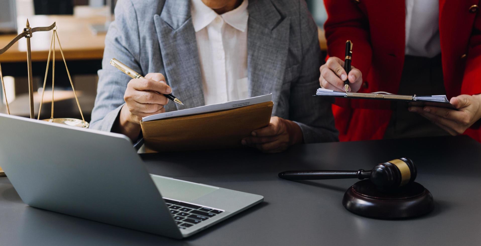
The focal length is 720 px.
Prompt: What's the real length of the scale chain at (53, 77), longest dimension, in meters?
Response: 0.204 m

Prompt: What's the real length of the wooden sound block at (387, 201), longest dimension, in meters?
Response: 0.133 m

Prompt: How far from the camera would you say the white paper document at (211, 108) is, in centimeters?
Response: 121.7 cm

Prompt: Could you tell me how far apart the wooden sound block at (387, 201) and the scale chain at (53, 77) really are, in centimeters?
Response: 68.1 cm

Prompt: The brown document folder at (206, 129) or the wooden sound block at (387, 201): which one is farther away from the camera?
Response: the brown document folder

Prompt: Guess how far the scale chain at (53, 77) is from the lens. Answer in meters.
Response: 1.368 m

